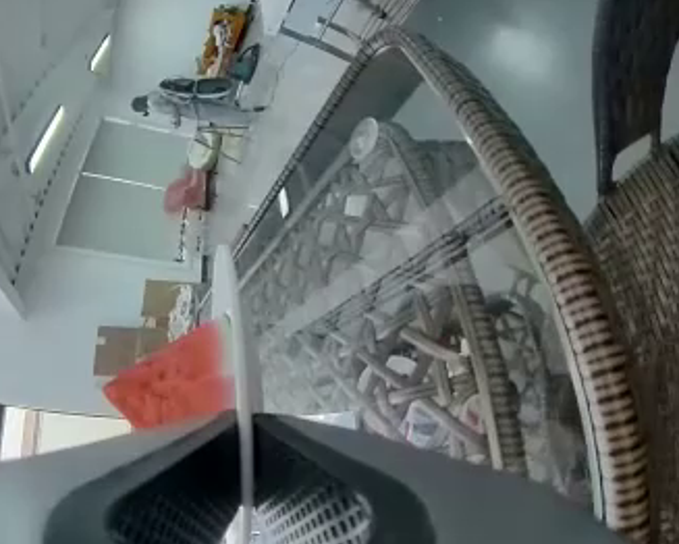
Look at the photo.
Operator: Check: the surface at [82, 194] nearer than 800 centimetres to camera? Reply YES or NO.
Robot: YES
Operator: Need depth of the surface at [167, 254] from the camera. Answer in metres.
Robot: It's about 4.153 metres away.
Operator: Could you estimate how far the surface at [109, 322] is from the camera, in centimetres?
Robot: 324.8 centimetres.
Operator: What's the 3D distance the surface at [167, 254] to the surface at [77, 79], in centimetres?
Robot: They're about 308.8 centimetres apart.
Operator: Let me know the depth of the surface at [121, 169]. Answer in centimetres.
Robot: 425.0 centimetres or so.
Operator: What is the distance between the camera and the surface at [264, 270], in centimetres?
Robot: Looks like 35.7 centimetres.
